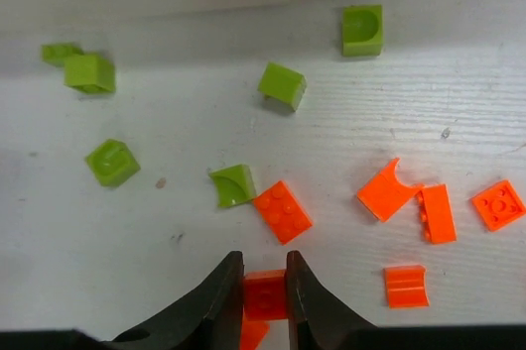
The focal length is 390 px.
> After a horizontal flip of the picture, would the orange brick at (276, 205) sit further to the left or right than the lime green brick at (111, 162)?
left
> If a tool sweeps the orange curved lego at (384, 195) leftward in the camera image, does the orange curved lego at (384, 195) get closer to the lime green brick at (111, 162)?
yes
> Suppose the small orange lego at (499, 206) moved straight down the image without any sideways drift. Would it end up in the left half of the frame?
no
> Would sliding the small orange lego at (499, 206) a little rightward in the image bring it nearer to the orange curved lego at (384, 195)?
no
